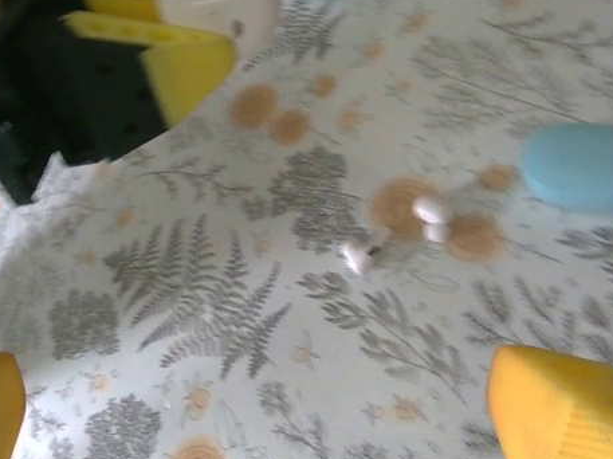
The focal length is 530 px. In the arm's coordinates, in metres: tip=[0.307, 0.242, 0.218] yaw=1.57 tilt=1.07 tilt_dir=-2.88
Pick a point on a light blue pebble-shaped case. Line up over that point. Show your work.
Light blue pebble-shaped case: pixel (581, 168)
Going straight down, the gripper lands at: (432, 456)
Offset right in the picture: about 0.099 m
Offset up in the picture: about 0.117 m
Picture right, in the arm's axes = (cos(yaw), sin(yaw)) = (cos(1.57), sin(1.57)) = (0.001, 1.000)
Picture up, in the arm's axes = (-sin(yaw), cos(yaw)) = (-1.000, 0.001)
Move = offset right * picture right + offset up * picture up = 0.099 * (0.001, 1.000) + 0.117 * (-1.000, 0.001) = (-0.117, 0.099) m
Target = tip + move = (0.307, 0.242) + (-0.117, 0.099) = (0.190, 0.341) m
Distance to move = sqrt((-0.117)^2 + 0.099^2) = 0.153 m
Already lined up (within 0.02 m)? 0.153 >= 0.02, so no
